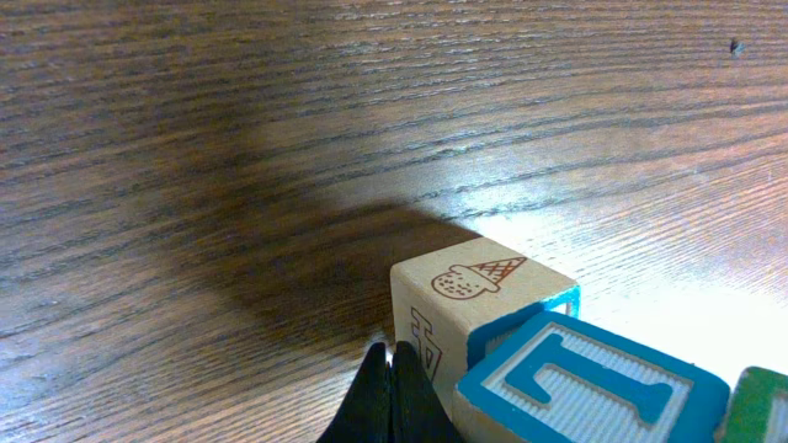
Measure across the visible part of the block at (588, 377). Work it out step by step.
Physical size ≈ 4.0 cm
Opposite edges: (464, 377), (715, 377)
Apparent size = 715 - 464 = 251 px
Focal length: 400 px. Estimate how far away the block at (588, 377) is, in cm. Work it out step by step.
Depth = focal length × physical size / apparent size = 400 × 4.0 / 251 = 6.4 cm
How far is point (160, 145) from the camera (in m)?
0.067
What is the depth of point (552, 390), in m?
0.065
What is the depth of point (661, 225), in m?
0.148
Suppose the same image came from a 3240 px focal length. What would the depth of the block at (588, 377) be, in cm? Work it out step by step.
Depth = focal length × physical size / apparent size = 3240 × 4.0 / 251 = 51.6 cm
